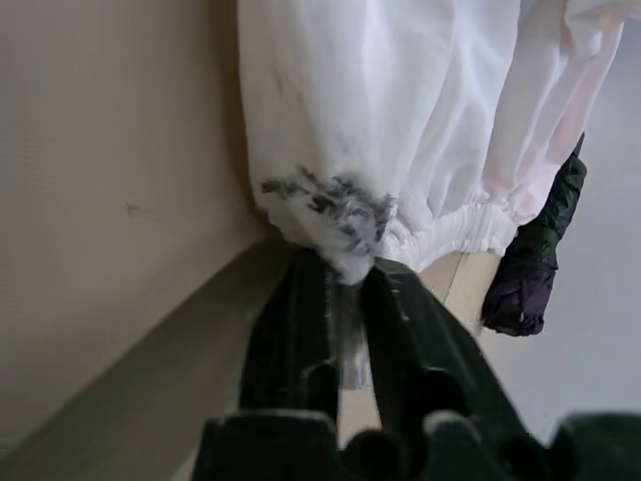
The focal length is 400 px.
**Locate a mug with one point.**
Not in view

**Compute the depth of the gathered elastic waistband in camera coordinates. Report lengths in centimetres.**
19.1 cm

